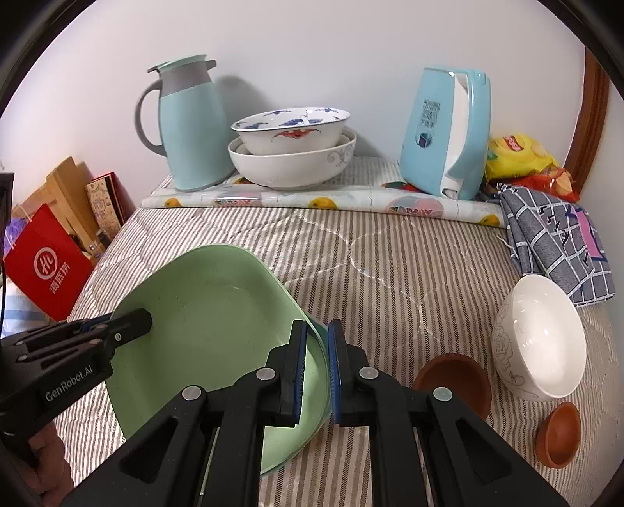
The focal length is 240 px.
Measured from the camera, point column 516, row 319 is 5 inches away.
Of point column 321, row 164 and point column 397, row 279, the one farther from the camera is point column 321, row 164.
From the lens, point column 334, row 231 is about 12 inches away.
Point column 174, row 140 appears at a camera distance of 12 inches.
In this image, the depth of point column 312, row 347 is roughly 5 inches.
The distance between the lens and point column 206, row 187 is 15 inches.
